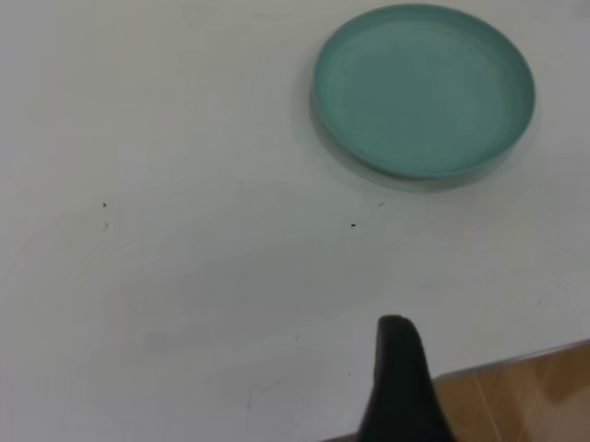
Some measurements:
**Quick one: depth of pixel (144,35) in cm? Digits only.**
56.4

**Find which of pixel (293,419) and pixel (271,69) lies farther from the camera.**
pixel (271,69)

**how far away is pixel (271,69) from pixel (440,269)
I need it in cm. Digits only.**
25.0

**Estimate the distance from the camera to pixel (528,34). I need it in cm. Digits only.**
55.8

**From the camera, how far is pixel (410,122) in cm? Digits only.**
51.0

**Depth to pixel (440,269), please. I need it in cm. Digits only.**
45.0

